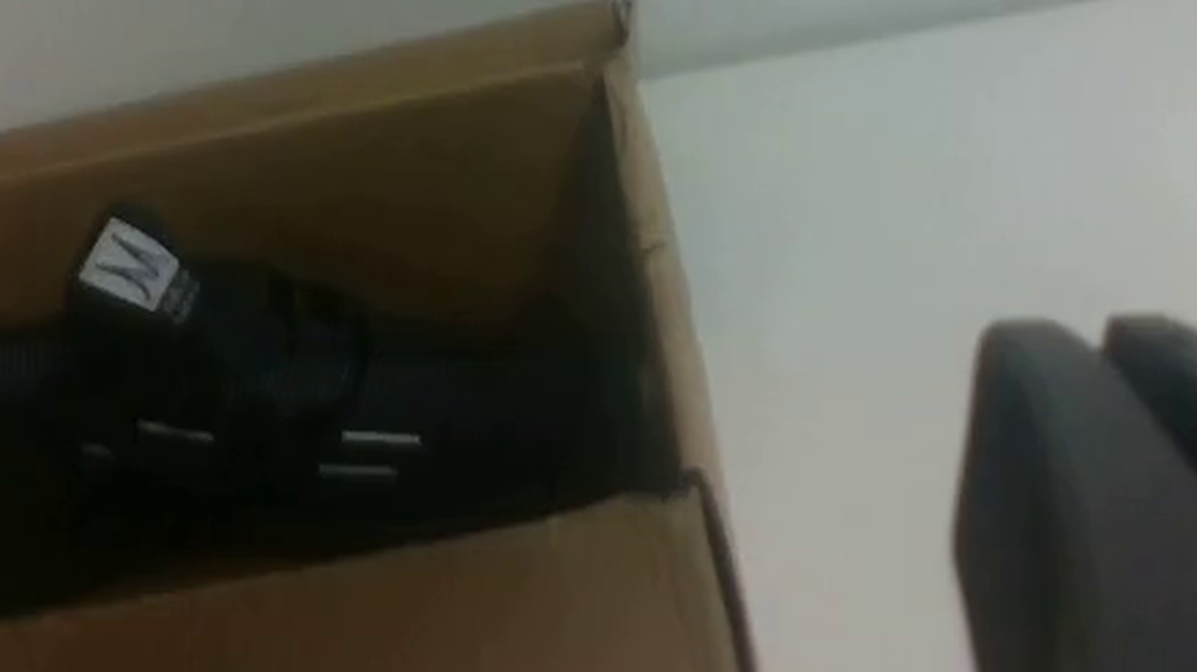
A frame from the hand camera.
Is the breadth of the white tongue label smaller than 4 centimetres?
Yes
